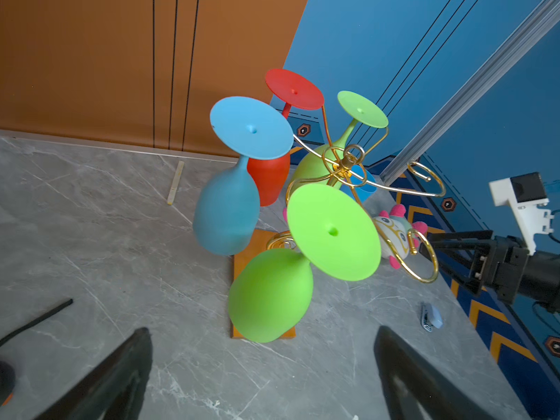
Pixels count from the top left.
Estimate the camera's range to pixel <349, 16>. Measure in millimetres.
That's 513 millimeters.
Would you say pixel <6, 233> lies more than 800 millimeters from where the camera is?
no
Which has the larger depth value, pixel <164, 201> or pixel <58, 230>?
Pixel <164, 201>, by depth.
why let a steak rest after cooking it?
resting helps it hold on to its juices when you cut it.
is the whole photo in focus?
no, the dark gripper fingers at the bottom are blurry while the middle of the scene is fairly sharp.
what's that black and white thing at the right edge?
part of a robot arm
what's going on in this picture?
a gold wire rack holding blue, red and green goblet-shaped cups stands on a grey marble-look surface, with part of a black and white robot arm off to the right.
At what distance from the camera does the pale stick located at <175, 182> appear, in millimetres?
It's about 548 millimeters away.
